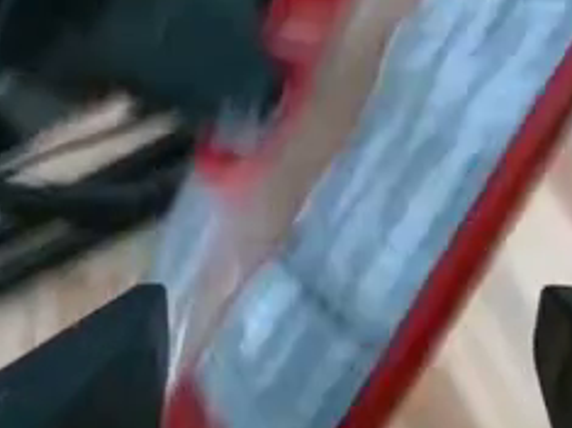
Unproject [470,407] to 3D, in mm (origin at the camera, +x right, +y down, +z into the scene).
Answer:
(90, 94, 385)

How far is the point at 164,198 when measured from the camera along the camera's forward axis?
575 millimetres

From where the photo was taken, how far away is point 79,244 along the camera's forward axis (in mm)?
593

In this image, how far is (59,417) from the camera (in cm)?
6.9

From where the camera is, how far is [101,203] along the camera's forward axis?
1.893 feet

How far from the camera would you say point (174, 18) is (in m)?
0.18

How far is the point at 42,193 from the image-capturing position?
0.56 metres

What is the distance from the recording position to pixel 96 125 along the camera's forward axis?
0.68 metres

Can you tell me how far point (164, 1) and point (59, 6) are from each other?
26 millimetres

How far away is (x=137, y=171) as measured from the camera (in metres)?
0.59

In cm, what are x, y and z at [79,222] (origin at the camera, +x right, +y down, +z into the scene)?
(-15.6, 0.6, 59.0)

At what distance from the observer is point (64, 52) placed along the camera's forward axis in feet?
0.61

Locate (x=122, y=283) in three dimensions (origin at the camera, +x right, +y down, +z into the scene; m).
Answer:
(-0.113, 0.048, 0.547)
